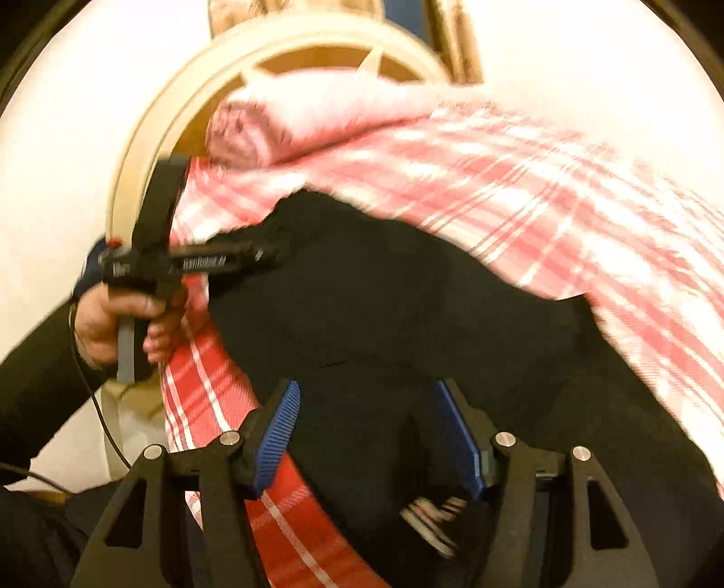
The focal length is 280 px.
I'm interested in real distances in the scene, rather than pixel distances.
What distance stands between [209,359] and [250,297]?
0.072 m

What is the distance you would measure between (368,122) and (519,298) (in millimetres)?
618

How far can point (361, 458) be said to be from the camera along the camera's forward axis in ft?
0.456

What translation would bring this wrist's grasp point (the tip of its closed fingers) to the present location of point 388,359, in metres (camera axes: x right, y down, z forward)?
(0.014, -0.006, 0.042)

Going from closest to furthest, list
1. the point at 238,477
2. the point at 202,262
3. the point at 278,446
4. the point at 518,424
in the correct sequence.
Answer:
1. the point at 238,477
2. the point at 278,446
3. the point at 518,424
4. the point at 202,262

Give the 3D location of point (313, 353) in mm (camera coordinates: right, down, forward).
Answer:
(-34, 28, 182)

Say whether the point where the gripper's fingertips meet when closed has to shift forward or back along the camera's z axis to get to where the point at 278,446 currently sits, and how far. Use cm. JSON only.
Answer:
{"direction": "back", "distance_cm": 4.6}

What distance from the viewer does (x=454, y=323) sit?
0.179 meters

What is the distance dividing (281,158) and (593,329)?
0.613 metres

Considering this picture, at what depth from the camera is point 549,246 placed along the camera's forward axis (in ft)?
0.800

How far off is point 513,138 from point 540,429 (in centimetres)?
72.4

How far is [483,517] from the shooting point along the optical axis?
102 mm

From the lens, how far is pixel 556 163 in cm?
41.2

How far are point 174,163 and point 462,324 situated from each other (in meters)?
0.250

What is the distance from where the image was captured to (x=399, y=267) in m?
0.207

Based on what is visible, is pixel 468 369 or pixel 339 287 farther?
pixel 339 287

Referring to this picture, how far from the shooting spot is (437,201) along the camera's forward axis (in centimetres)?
32.2

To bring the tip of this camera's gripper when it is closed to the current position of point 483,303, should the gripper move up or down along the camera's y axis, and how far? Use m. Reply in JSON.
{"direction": "up", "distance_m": 0.042}

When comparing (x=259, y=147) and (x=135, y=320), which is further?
(x=259, y=147)

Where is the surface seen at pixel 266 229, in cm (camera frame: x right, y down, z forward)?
(-10.2, -8.5, 26.9)

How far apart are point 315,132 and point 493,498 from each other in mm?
618

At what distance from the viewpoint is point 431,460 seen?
130 mm

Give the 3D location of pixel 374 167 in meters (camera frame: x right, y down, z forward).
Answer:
(0.017, -0.245, 0.431)

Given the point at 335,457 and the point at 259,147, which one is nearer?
the point at 335,457

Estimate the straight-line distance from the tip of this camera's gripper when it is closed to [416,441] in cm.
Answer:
4.5

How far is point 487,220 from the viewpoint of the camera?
0.926ft

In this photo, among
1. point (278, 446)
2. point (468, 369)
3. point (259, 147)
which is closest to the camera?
point (278, 446)
